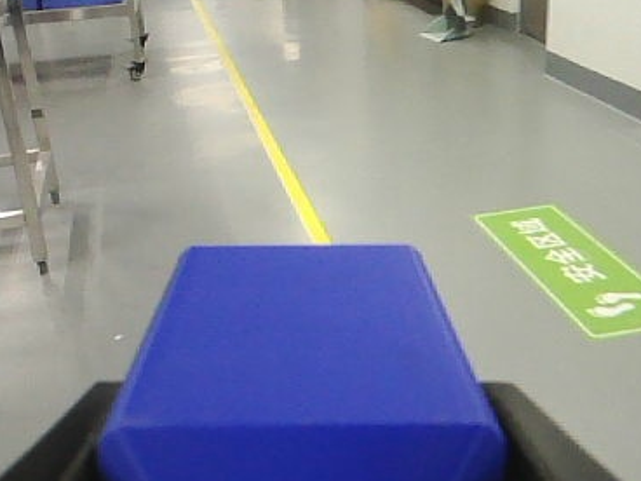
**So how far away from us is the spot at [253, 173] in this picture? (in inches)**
123 in

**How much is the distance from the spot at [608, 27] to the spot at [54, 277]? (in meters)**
2.44 m

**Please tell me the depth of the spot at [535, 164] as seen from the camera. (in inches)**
120 in

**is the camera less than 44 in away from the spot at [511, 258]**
nope

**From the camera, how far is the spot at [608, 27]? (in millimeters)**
3554 mm

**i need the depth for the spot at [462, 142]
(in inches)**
130 in

